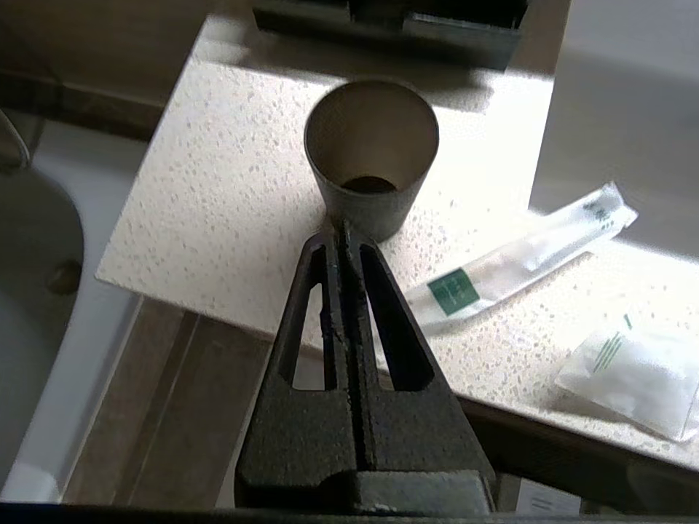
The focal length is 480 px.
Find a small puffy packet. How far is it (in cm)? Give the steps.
Position in the image: (637, 370)
Edge pixels: (622, 415), (661, 333)
Size in the image = sqrt((661 - 622)**2 + (415 - 333)**2) = 91 px
Physical size ~ 5.7 cm
Depth = focal length * physical size / size in the image = 480 * 5.7 / 91 = 30.1 cm
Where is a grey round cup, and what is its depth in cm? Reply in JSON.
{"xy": [372, 124], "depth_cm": 31.7}
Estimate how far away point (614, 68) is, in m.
0.468
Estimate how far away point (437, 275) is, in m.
0.351
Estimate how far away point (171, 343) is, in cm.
63.0
